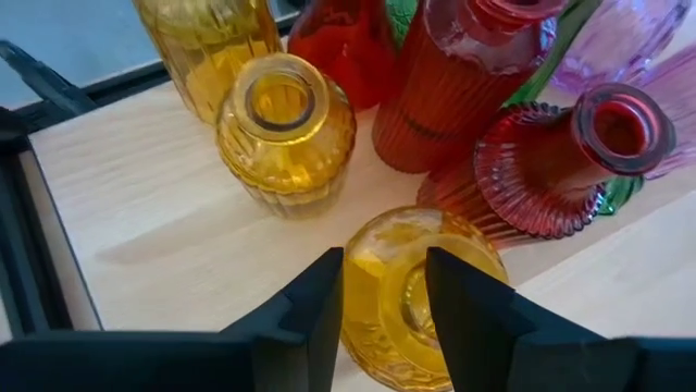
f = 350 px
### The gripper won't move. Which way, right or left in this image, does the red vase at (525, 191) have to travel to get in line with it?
left

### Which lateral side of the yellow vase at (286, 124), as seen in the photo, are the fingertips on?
right

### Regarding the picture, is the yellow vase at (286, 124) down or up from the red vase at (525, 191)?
up

